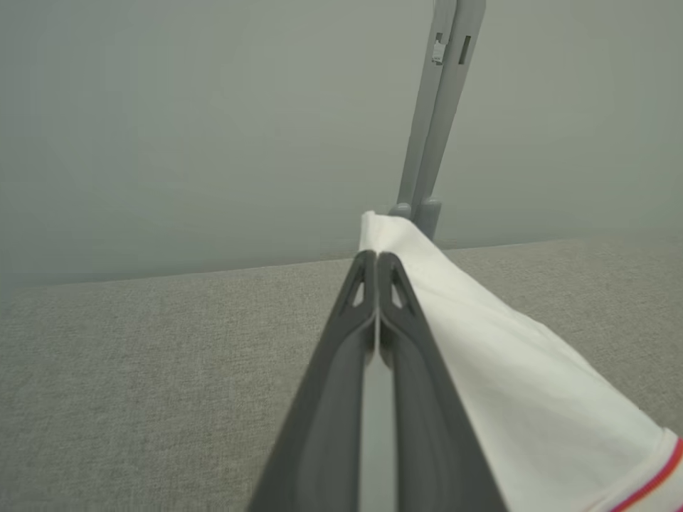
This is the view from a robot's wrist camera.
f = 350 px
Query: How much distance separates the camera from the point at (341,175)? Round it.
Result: Looks like 47cm.
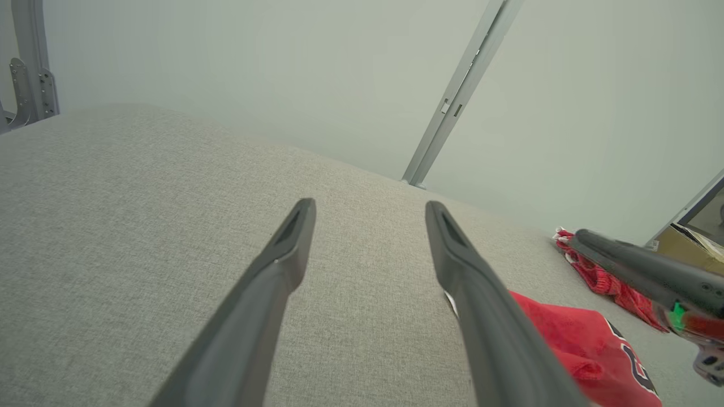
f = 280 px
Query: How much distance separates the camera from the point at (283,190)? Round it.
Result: Looks like 32cm.
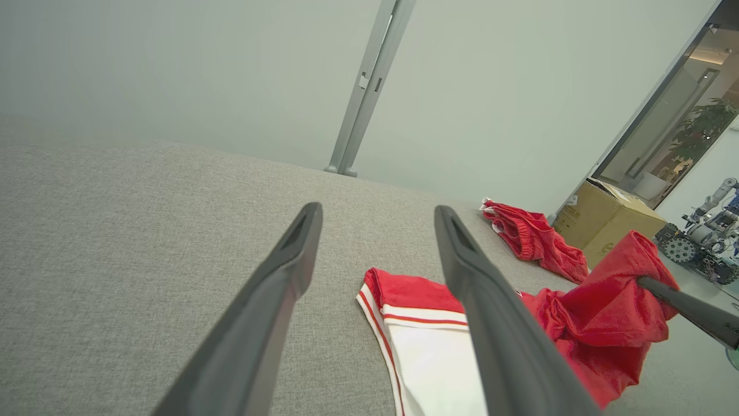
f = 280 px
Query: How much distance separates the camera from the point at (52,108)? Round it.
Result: Looks like 49cm.
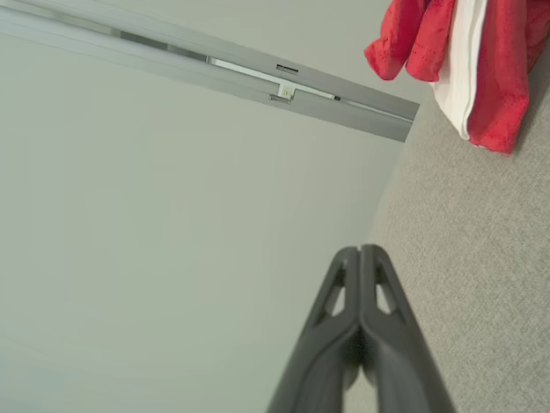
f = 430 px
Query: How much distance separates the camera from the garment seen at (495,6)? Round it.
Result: Looks like 20cm.
